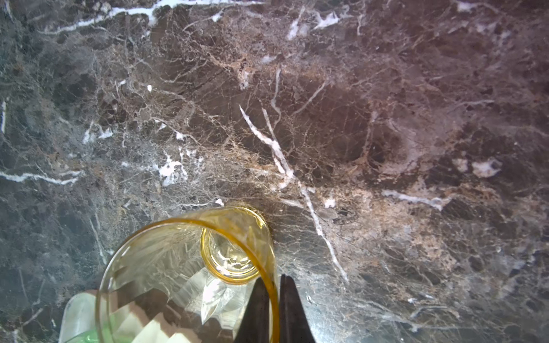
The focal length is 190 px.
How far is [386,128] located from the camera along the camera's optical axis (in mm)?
152

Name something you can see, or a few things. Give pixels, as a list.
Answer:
- short amber glass (166, 246)

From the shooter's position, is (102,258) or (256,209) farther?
(102,258)

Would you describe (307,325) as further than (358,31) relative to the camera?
No

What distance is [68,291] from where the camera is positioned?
230 millimetres

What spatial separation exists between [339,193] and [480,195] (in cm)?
9.6

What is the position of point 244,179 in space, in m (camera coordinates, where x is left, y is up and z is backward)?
(0.025, -0.002, -0.179)

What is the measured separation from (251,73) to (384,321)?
8.87 inches

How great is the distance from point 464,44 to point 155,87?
0.883 feet

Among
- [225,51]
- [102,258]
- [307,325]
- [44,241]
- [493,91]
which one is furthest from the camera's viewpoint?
[44,241]

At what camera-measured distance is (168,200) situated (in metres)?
0.198

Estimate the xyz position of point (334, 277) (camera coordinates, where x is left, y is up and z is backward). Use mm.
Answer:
(-52, -78, -161)

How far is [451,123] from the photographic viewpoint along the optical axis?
0.142 m

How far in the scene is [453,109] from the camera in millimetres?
142

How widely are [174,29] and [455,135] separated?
265 millimetres

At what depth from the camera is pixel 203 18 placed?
188mm

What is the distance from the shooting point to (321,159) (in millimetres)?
163

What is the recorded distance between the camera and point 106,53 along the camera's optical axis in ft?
0.709
